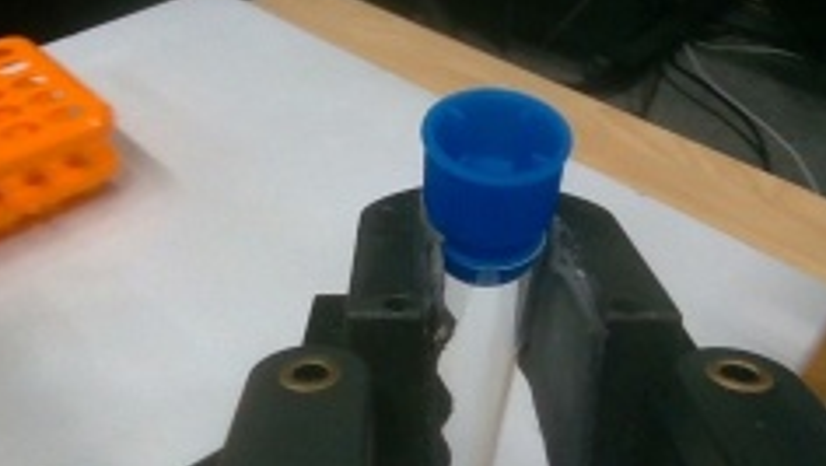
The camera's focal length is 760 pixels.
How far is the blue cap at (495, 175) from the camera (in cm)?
8.3
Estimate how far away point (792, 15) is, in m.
1.70
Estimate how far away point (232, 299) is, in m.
0.34
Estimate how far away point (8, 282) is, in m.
0.35
